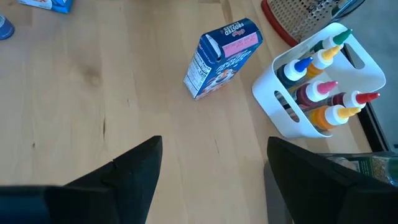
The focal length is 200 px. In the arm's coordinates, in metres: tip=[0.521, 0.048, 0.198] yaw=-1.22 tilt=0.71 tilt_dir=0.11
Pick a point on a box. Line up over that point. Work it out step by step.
Box: pixel (222, 57)
Going straight down, the gripper lands at: (176, 167)
Offset right in the image ≈ 0.034 m
Offset up in the image ≈ 0.113 m
Image right, in the arm's axes = (cos(yaw), sin(yaw)) = (cos(-1.22), sin(-1.22)) = (0.344, -0.939)
Image up, in the arm's axes = (-sin(yaw), cos(yaw)) = (0.939, 0.344)
Move = offset right · image right + offset up · image up = 0.034 · (0.344, -0.939) + 0.113 · (0.939, 0.344) = (0.118, 0.007) m
Goal = tip + move = (0.521, 0.048) + (0.118, 0.007) = (0.639, 0.055) m
Distance to move = √(0.118² + 0.007²) = 0.118 m
Lined up before moving (within 0.02 m)? 0.118 ≥ 0.02, so no
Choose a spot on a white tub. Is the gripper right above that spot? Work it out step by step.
White tub: pixel (276, 115)
Going straight down, the gripper lands at: (176, 167)
Offset right in the image ≈ 0.163 m
Offset up in the image ≈ 0.085 m
Image right, in the arm's axes = (cos(yaw), sin(yaw)) = (cos(-1.22), sin(-1.22)) = (0.344, -0.939)
Image up, in the arm's axes = (-sin(yaw), cos(yaw)) = (0.939, 0.344)
Move = offset right · image right + offset up · image up = 0.163 · (0.344, -0.939) + 0.085 · (0.939, 0.344) = (0.136, -0.124) m
Goal = tip + move = (0.521, 0.048) + (0.136, -0.124) = (0.657, -0.076) m
Distance to move = √(0.136² + (-0.124)²) = 0.184 m
Lined up (within 0.02 m)? 0.184 ≥ 0.02, so no
